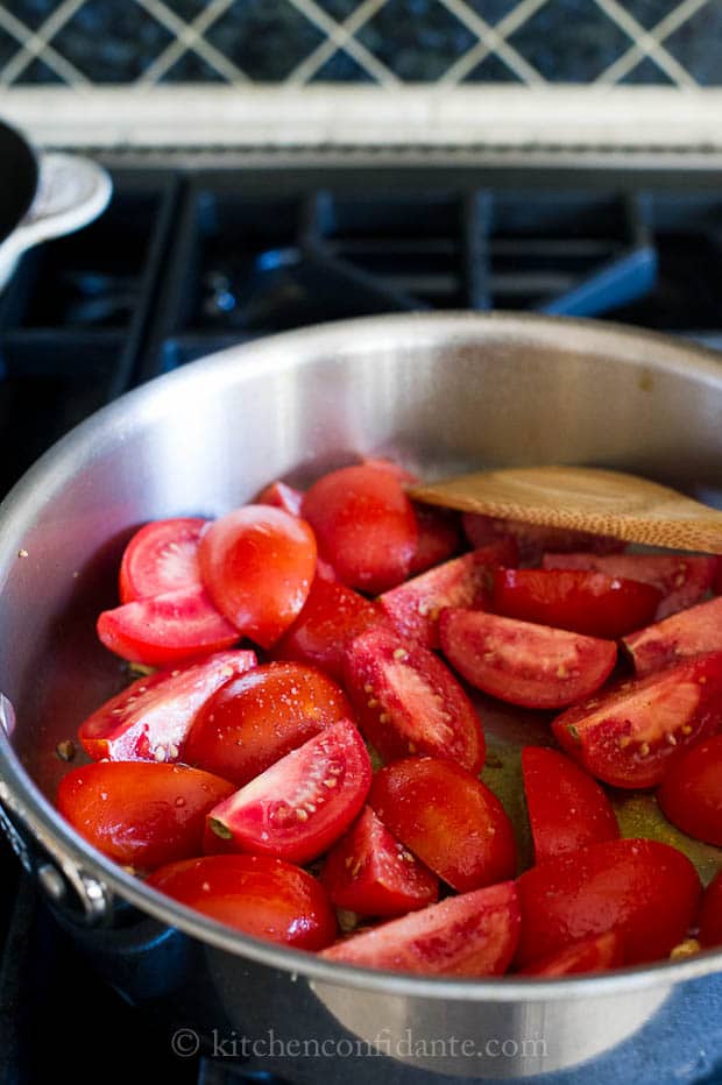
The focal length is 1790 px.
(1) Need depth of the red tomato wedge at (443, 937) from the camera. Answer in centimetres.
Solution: 49.6 cm
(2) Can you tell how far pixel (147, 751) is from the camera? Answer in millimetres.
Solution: 571 mm
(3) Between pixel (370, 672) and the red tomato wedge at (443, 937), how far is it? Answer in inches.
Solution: 4.5 in
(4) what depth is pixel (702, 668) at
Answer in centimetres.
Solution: 57.9 cm
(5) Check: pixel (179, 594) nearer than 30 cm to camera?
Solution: No
